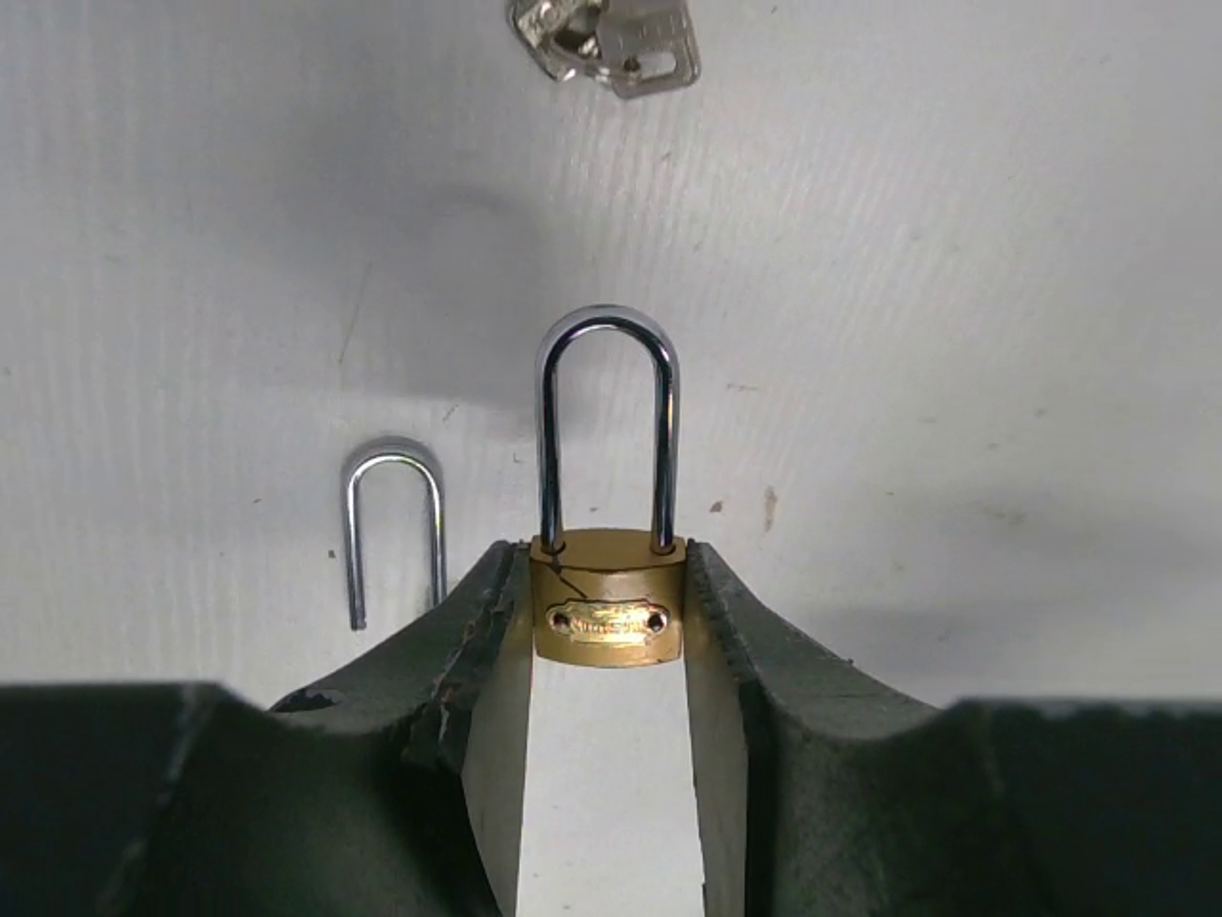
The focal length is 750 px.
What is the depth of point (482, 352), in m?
0.171
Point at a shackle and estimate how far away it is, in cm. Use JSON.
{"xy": [621, 319], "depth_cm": 12.8}
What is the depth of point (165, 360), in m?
0.156
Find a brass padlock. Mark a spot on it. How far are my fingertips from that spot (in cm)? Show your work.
Where the fingertips would meet: pixel (612, 557), depth ~ 14.9 cm
Brass padlock: pixel (604, 583), depth ~ 14.1 cm
Forward = object depth - fingertip depth = 14.1 - 14.9 = -0.8 cm
Right of the fingertips ~ -0.2 cm
Down from the fingertips ~ 0.4 cm
Total distance = sqrt(forward**2 + right**2 + down**2) = sqrt((-0.8)**2 + (-0.2)**2 + 0.4**2) = 0.9 cm
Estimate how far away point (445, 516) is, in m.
0.191
